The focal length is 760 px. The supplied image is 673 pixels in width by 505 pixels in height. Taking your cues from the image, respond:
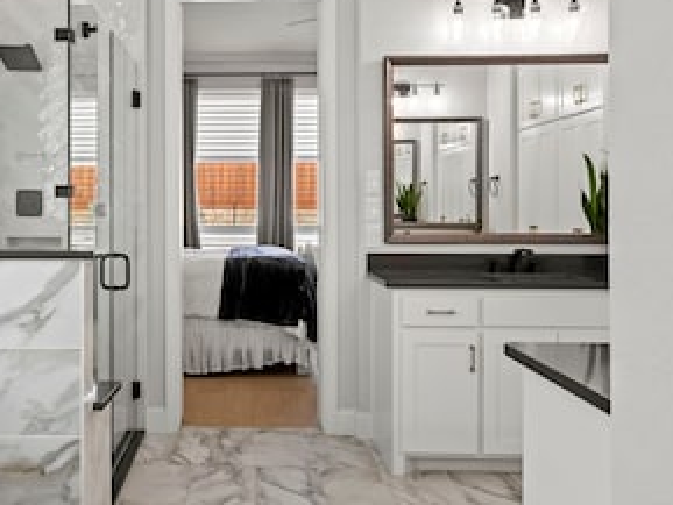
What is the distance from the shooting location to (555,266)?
3.84m

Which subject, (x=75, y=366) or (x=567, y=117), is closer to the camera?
(x=75, y=366)

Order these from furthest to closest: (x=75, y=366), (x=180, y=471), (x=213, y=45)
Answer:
(x=213, y=45), (x=180, y=471), (x=75, y=366)

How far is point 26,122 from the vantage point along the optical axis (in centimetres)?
245

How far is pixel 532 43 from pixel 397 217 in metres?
1.06

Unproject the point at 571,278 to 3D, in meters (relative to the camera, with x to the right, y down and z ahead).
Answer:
(1.04, 0.11, 3.63)

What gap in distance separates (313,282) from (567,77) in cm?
208

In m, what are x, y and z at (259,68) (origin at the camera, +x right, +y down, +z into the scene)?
(-0.74, -1.72, 7.02)

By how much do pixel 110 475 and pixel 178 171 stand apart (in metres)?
1.58

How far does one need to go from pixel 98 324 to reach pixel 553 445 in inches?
71.2

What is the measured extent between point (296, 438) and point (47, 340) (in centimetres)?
180

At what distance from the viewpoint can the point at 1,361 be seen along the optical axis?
2111 mm

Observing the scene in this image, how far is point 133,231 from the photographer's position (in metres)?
3.43

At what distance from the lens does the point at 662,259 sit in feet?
3.05

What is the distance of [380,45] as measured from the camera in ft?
12.2

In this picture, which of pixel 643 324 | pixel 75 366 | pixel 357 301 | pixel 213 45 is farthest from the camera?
pixel 213 45

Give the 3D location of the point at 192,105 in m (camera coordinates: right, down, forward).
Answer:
(-1.38, -1.39, 6.99)

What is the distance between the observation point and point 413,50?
12.3ft

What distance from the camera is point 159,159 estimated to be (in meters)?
3.62

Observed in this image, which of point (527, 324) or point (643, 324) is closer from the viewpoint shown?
point (643, 324)

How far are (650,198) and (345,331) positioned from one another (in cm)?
289

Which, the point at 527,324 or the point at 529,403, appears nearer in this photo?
the point at 529,403

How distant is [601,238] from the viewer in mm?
3769
